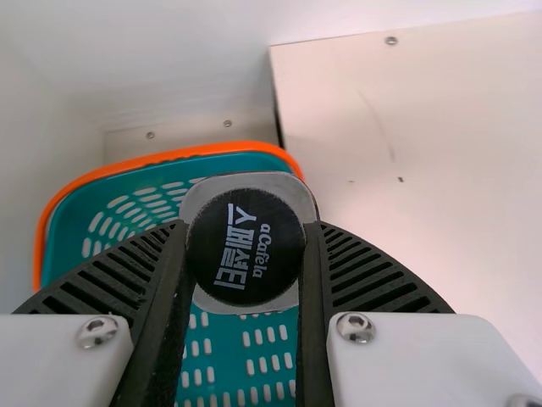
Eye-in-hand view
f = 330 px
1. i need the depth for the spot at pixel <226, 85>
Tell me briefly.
52.0 cm or so.
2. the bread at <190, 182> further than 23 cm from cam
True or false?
I can't see the bread here.
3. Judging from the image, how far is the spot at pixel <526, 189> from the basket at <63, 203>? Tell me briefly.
51.6 cm or so.
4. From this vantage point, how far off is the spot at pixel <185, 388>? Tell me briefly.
Estimated at 45.5 cm.
